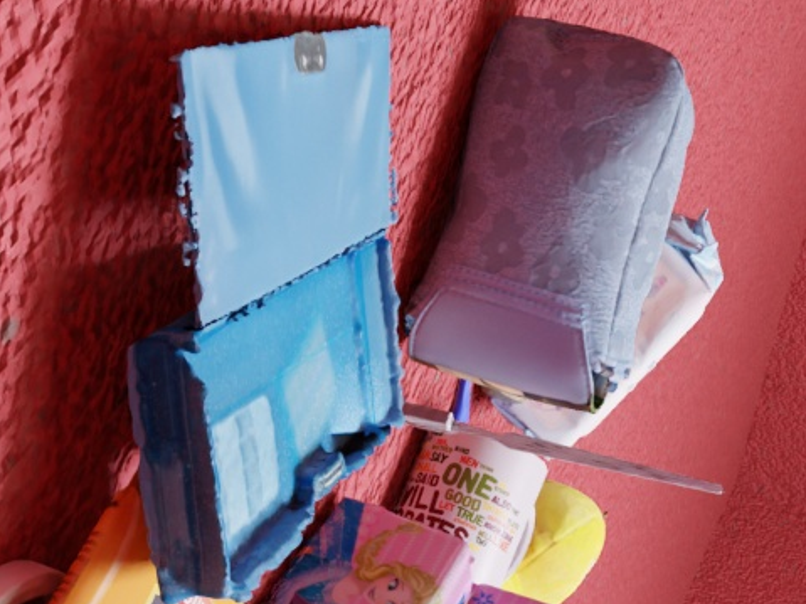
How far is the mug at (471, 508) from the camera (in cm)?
92.0
